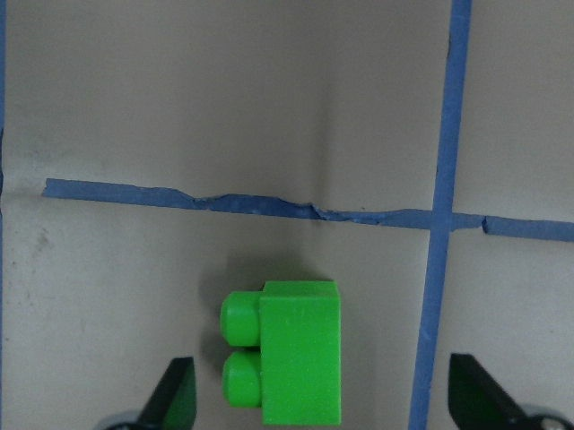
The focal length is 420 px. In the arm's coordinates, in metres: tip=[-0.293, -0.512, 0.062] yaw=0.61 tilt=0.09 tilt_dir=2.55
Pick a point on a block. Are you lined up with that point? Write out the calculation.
Block: pixel (290, 376)
Spot straight below the gripper: (317, 338)
Offset right in the picture: about -0.013 m
Offset up in the picture: about -0.018 m
Picture right, in the arm's axes = (cos(yaw), sin(yaw)) = (cos(0.61), sin(0.61)) = (0.820, 0.573)
Picture up, in the arm's axes = (-sin(yaw), cos(yaw)) = (-0.573, 0.820)
Move = offset right * picture right + offset up * picture up = -0.013 * (0.820, 0.573) + (-0.018) * (-0.573, 0.820) = (0.000, -0.022) m
Goal = tip + move = (-0.293, -0.512) + (0.000, -0.022) = (-0.293, -0.534) m
Distance to move = sqrt(0.000^2 + (-0.022)^2) = 0.022 m
Lined up (within 0.02 m)? 0.022 >= 0.02, so no
